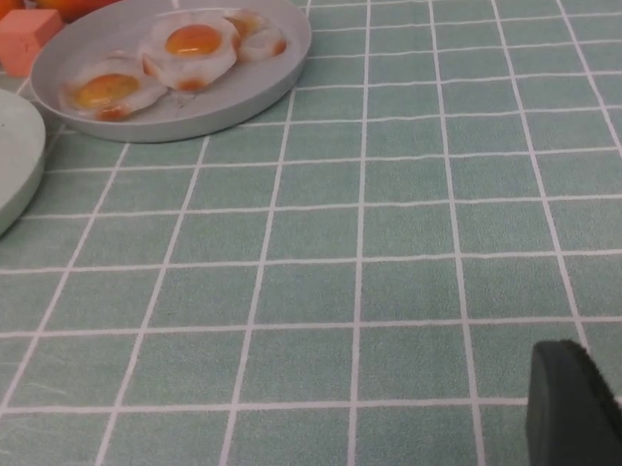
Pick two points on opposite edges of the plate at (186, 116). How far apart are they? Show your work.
Physical size ≈ 18.1 cm
Edges: (31, 78), (307, 52)
Apparent size = √((307 - 31)² + (78 - 52)²) = 277 px
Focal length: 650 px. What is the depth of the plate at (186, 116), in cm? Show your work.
Distance = focal length · physical size / apparent size = 650 · 18.1 / 277 = 42.5 cm
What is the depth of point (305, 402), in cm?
26.1
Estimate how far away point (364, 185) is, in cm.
35.6
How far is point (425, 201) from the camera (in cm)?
34.2
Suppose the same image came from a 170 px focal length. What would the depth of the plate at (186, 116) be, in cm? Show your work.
Distance = focal length · physical size / apparent size = 170 · 18.1 / 277 = 11.1 cm
